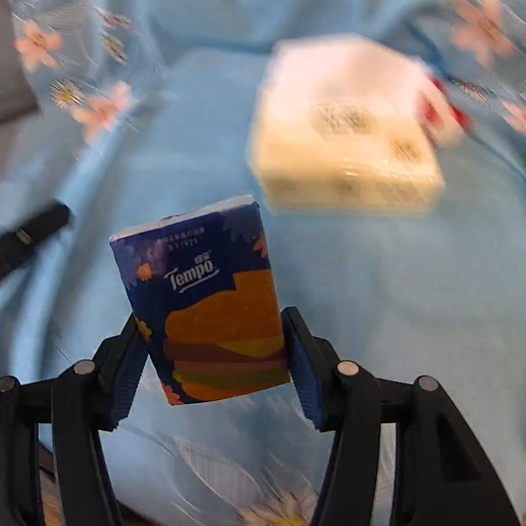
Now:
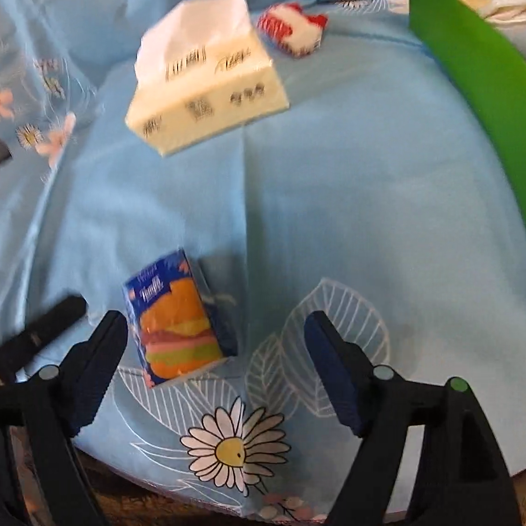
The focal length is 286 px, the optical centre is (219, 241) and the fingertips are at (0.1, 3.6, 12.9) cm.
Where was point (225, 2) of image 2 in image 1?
[397, 64]
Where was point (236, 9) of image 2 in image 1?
[410, 81]
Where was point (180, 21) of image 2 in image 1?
[345, 63]
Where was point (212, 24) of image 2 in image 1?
[382, 85]
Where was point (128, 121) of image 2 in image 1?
[255, 162]
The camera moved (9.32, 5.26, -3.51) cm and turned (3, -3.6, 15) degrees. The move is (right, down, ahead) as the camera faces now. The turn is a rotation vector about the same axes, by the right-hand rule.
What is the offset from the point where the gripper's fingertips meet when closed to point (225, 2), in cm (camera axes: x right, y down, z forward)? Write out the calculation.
Same point in image 1: (397, 64)
Lens distortion: too large to triangulate
Depth ≈ 17.0 cm
Right of the camera ≈ 0.5 cm
Down from the camera ≈ -19.2 cm
Offset = (right, down, depth) - fingertips = (0.5, -19.2, 17.0) - (0.1, 3.6, 12.9) = (0.4, -22.8, 4.1) cm
Would the fingertips close on that exact spot? no
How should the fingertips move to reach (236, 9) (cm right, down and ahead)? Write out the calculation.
Same point in image 1: (410, 81)
Lens distortion: too large to triangulate
Depth ≈ 16.9 cm
Right of the camera ≈ 1.4 cm
Down from the camera ≈ -18.2 cm
Offset = (right, down, depth) - fingertips = (1.4, -18.2, 16.9) - (0.1, 3.6, 12.9) = (1.3, -21.8, 4.0) cm
Would the fingertips close on that exact spot? no
